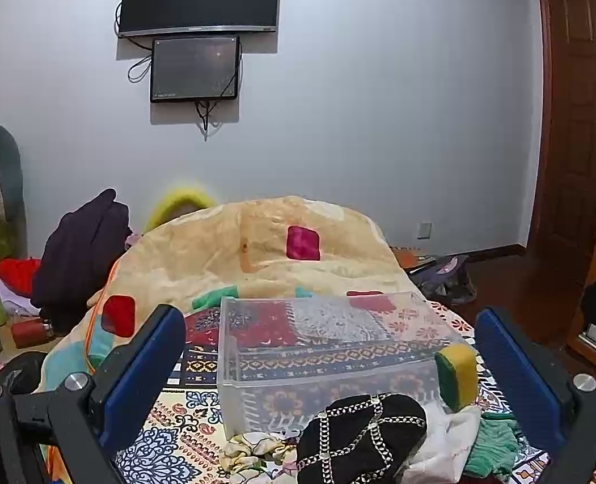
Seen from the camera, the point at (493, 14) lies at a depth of 1.56m.
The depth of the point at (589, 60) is 1.29m.
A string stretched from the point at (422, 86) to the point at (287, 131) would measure 0.77m.
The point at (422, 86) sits 1.64m from the camera.
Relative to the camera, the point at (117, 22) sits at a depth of 1.22m.
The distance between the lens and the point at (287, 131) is 1.59m.
